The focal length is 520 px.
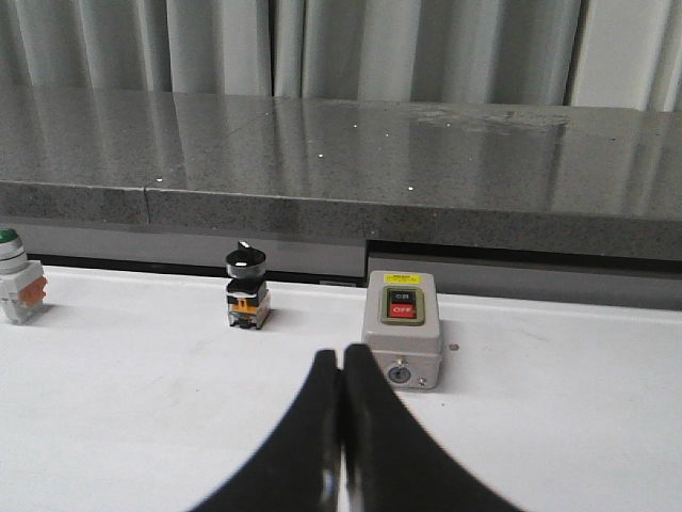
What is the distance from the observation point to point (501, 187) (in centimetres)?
54.7

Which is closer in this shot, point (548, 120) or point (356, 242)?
point (356, 242)

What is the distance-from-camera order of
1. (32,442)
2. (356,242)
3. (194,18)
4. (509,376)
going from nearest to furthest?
(32,442) < (509,376) < (356,242) < (194,18)

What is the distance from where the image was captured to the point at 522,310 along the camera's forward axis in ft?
1.651

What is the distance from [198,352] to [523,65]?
0.898m

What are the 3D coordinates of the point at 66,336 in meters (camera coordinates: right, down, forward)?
(-0.234, 0.080, 0.457)

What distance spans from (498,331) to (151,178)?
1.247 ft

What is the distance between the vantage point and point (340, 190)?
529mm

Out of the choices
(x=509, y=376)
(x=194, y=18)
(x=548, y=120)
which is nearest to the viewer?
(x=509, y=376)

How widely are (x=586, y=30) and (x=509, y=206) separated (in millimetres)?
673

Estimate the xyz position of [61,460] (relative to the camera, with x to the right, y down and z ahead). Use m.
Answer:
(-0.174, 0.136, 0.333)

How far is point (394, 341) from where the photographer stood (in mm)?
378

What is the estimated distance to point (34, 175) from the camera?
559mm

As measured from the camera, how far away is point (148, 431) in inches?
14.07

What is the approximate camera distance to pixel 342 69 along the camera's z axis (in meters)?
1.100

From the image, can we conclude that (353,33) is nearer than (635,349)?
No

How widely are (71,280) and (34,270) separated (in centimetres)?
8.2

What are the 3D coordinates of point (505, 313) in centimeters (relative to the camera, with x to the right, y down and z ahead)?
(15.9, 6.6, 49.9)

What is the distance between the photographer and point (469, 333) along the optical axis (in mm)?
467

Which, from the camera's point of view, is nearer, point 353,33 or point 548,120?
point 548,120

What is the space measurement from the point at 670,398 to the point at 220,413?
1.085 feet

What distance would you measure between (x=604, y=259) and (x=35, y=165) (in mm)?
606

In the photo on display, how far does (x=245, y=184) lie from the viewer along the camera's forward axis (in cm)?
54.3
